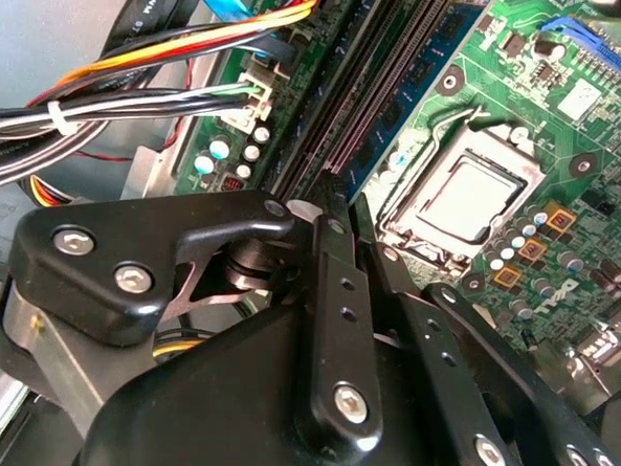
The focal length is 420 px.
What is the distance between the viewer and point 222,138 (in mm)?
168

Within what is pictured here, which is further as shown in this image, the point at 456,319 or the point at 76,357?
the point at 456,319

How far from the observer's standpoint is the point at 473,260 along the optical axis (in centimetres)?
20.7

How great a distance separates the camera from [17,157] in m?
0.117

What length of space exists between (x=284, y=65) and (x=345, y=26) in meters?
0.025

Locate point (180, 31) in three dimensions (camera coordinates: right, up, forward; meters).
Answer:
(-0.034, 0.053, 0.108)

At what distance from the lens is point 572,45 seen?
0.513ft

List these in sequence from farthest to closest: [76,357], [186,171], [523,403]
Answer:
[186,171], [523,403], [76,357]

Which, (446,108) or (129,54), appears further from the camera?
(446,108)

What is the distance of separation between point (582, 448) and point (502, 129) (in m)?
0.124

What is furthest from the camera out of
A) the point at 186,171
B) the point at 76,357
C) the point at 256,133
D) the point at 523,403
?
the point at 186,171

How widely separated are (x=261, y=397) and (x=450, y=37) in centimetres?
12.9

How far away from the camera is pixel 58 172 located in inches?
7.57

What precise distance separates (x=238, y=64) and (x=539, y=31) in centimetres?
11.3

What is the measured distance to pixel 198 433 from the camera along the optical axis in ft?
0.193

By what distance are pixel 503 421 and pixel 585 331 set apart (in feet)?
0.568

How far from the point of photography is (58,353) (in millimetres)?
68

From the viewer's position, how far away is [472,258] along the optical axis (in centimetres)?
20.2

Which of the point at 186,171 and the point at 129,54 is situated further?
the point at 186,171

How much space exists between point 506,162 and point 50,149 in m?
0.170

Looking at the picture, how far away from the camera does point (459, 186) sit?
181 millimetres

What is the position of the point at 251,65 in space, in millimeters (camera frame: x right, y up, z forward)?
(-21, 60, 147)

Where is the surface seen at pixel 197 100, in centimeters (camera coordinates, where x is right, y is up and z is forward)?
(-3.4, 4.0, 12.4)
